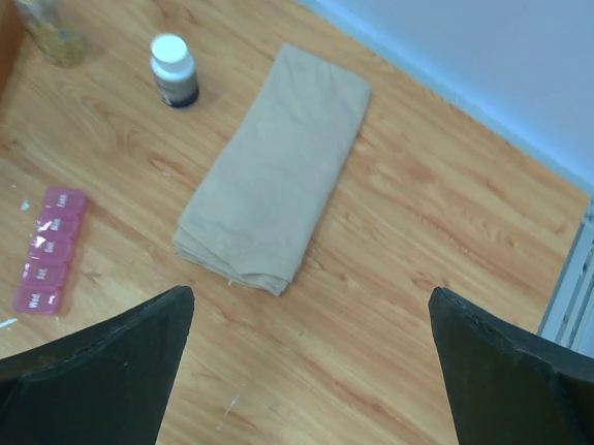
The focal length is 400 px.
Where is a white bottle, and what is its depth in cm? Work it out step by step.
Pixel: (173, 64)
Edges: (164, 34), (185, 106)
Size in the image = sqrt((185 - 164)^2 + (106 - 34)^2) = 75 px
Actual size: about 8.7 cm
Distance from the camera = focal length * actual size / size in the image = 400 * 8.7 / 75 = 46.4 cm
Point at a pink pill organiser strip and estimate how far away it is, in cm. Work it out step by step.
Pixel: (52, 250)
Edges: (34, 313), (67, 188)
Size in the image = sqrt((67 - 34)^2 + (313 - 188)^2) = 129 px
Actual size: about 14.2 cm
Distance from the camera = focal length * actual size / size in the image = 400 * 14.2 / 129 = 44.0 cm
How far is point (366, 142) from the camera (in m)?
0.57
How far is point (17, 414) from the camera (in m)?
0.07
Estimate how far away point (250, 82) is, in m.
0.57
